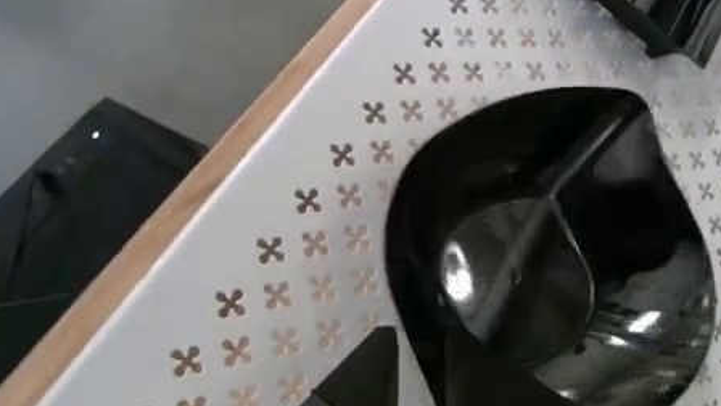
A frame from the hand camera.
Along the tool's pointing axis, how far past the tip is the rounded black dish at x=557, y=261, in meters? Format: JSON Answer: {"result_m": 0.04}
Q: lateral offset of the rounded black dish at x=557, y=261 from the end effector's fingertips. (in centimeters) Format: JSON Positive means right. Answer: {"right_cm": 4}
